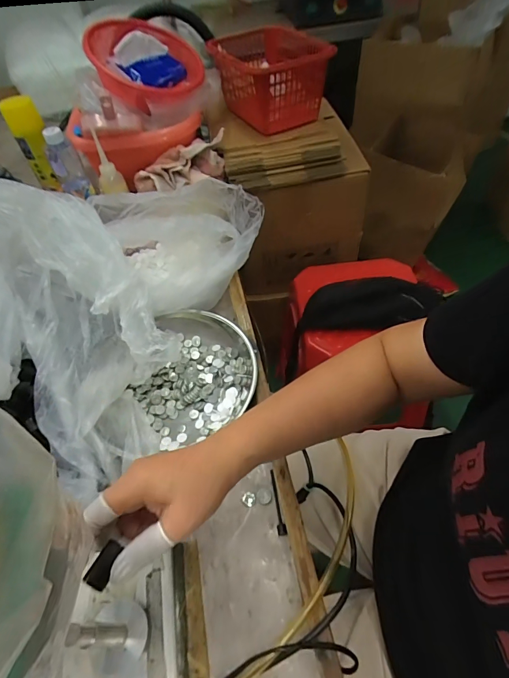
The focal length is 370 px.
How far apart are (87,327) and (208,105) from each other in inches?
25.03

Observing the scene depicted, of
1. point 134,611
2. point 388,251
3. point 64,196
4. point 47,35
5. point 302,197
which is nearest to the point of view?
point 134,611

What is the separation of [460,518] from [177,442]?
12.67 inches

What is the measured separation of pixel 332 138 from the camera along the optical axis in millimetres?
770

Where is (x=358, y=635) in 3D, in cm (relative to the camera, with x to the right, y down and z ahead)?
(11.7, 33.4, 41.9)

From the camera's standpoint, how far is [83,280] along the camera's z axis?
470 mm

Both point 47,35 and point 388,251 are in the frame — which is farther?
point 388,251

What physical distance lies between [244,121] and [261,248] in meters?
0.28

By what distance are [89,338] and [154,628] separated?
0.32 metres

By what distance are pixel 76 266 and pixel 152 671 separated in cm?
42.1

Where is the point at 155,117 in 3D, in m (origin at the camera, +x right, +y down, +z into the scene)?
(-0.198, -0.444, 0.744)

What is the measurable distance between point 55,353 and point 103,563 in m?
0.28

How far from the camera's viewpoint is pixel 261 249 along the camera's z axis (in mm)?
932

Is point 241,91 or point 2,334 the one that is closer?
point 2,334

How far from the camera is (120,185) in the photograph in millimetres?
769

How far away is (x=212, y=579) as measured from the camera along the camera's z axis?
0.38m

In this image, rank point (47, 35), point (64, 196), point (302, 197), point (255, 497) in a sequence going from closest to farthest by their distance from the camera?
point (255, 497), point (64, 196), point (302, 197), point (47, 35)

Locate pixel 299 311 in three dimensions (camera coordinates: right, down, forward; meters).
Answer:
(0.106, -0.066, 0.872)

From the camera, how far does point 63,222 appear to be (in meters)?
0.47

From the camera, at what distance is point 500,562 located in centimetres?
23.0

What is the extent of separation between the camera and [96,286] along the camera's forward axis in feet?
1.56

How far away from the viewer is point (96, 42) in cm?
69.1

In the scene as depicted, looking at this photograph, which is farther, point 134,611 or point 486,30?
point 486,30
